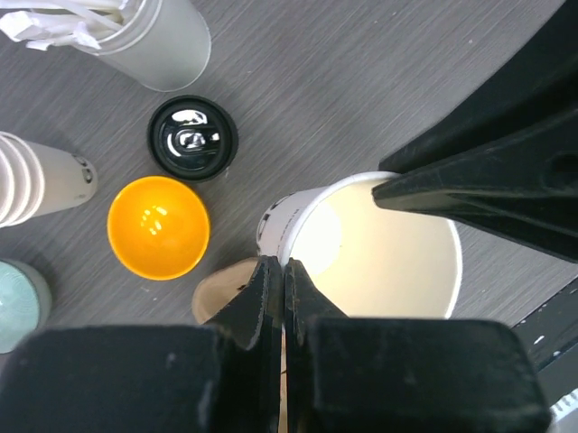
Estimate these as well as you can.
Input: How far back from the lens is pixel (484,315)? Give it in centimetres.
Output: 42.5 centimetres.
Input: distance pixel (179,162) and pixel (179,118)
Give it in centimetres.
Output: 4.3 centimetres.
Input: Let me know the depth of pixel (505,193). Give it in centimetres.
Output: 9.6 centimetres.
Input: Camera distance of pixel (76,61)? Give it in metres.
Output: 0.419 metres.
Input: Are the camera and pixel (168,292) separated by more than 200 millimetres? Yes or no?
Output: Yes.
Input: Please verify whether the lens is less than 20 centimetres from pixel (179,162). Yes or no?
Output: No.
